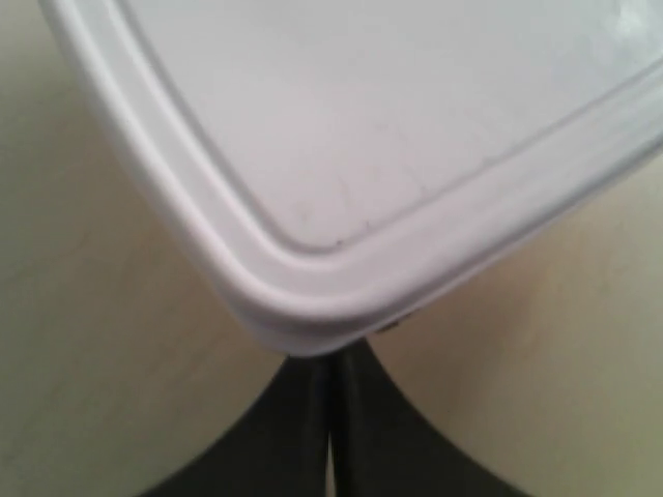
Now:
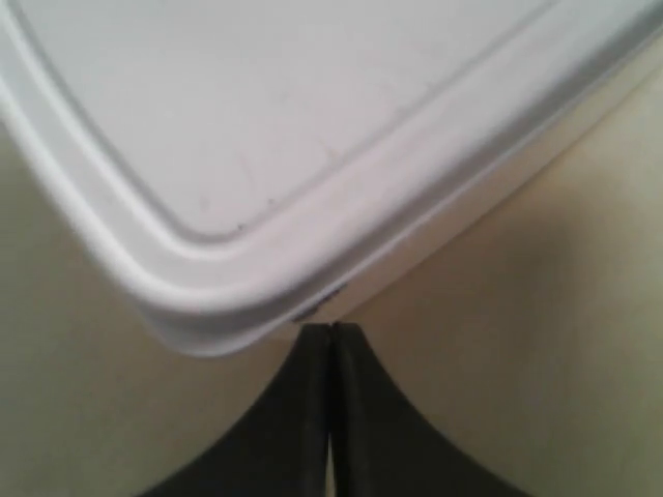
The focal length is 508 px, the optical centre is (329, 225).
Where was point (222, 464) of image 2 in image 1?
on the gripper
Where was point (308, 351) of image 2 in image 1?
on the gripper
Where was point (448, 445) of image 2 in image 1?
on the gripper
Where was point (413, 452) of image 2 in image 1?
on the gripper
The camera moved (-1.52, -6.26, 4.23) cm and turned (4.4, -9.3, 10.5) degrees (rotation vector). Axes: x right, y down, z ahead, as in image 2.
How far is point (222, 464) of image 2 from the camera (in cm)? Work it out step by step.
Same point in image 1: it moves with the camera, so can't triangulate
Depth ~ 6.4 cm
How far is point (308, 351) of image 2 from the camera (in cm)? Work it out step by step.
Same point in image 1: it moves with the camera, so can't triangulate
Depth ~ 9.9 cm
